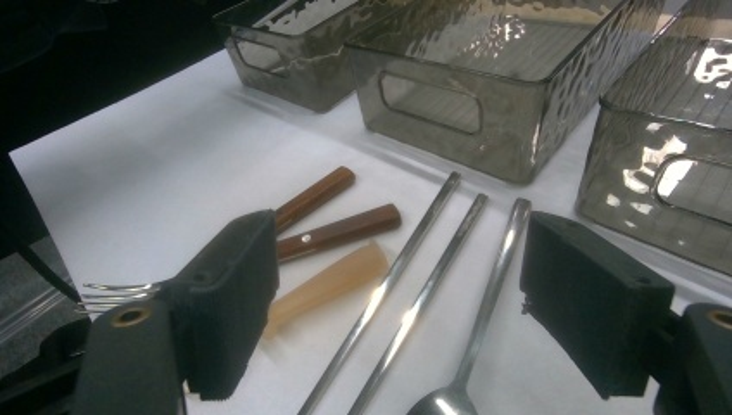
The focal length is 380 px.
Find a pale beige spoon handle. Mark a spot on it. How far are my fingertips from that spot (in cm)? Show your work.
Where the fingertips would meet: at (395, 230), depth ≈ 11.2 cm
Pale beige spoon handle: at (361, 265), depth ≈ 21.6 cm
Ahead = object depth − fingertip depth = 21.6 − 11.2 = 10.4 cm
Right of the fingertips ≈ -1.1 cm
Down from the fingertips ≈ 2.6 cm
Total distance = √(ahead² + right² + down²) = √(10.4² + (-1.1)² + 2.6²) = 10.8 cm
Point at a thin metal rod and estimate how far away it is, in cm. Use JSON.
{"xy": [403, 260], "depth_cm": 22.5}
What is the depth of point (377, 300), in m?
0.211
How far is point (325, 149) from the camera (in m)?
0.322
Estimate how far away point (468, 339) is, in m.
0.186
